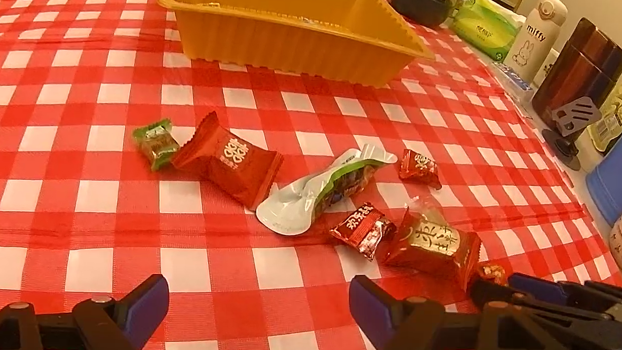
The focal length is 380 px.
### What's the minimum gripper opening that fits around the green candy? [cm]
I'd estimate 2.5cm.

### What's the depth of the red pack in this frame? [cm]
Its depth is about 24.1cm.

